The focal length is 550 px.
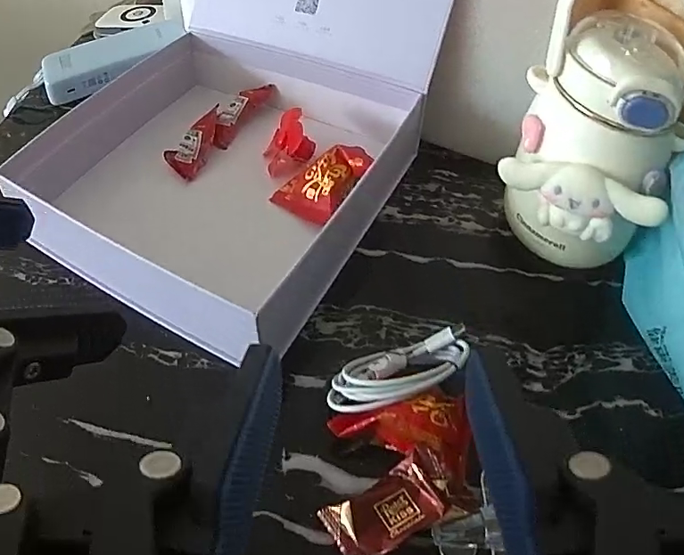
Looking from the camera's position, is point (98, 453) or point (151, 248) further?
point (151, 248)

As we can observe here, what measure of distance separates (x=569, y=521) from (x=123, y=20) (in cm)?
62.8

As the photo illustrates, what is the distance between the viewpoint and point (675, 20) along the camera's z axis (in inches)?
10.77

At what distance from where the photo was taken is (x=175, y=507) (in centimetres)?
7.6

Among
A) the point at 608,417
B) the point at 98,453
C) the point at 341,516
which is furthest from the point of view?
the point at 608,417

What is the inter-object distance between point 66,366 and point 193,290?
0.140 metres

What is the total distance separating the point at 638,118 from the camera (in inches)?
9.69

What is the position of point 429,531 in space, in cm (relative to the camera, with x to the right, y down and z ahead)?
(4.1, 12.6, 24.8)

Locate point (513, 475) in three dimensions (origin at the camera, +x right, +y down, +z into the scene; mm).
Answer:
(27, 33, 82)

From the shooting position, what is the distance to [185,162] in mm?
390

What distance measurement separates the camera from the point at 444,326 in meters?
0.326

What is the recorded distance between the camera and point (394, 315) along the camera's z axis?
0.331m

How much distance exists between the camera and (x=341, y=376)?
28.6 centimetres

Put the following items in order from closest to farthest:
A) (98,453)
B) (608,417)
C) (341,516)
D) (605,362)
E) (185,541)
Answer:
(185,541) → (341,516) → (98,453) → (608,417) → (605,362)

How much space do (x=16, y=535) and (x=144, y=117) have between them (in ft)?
1.398

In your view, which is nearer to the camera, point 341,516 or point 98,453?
point 341,516

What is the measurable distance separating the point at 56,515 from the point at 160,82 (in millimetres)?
427

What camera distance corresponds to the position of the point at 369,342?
31.8 cm

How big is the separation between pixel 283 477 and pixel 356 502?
4.2 cm

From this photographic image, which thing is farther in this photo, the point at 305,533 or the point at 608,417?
the point at 608,417

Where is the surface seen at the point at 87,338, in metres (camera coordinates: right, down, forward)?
(-0.070, 0.018, 0.140)

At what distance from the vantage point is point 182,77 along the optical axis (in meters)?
0.454

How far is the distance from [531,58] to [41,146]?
0.363m
